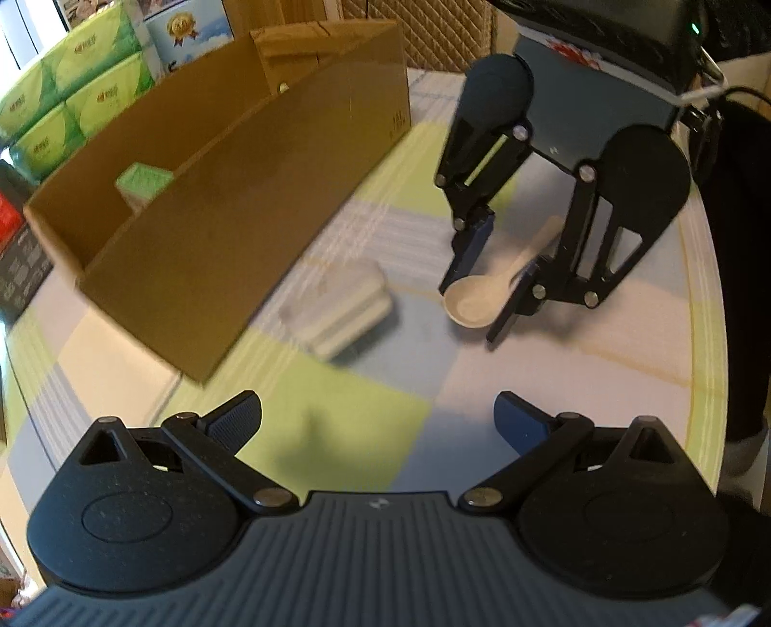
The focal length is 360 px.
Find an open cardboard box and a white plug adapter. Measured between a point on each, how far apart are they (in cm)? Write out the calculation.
Open cardboard box: at (232, 217), depth ~ 20.1 cm
White plug adapter: at (342, 309), depth ~ 19.0 cm
Gap in the image plane ~ 8.9 cm
Depth gap = 20.1 - 19.0 = 1.1 cm
Straight-line distance = sqrt(gap in the image plane**2 + depth gap**2) = sqrt(8.9**2 + 1.1**2) = 9.0 cm
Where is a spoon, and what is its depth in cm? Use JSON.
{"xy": [475, 299], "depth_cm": 21.2}
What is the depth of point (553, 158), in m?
0.149
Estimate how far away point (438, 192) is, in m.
0.306
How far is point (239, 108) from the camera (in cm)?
38.2
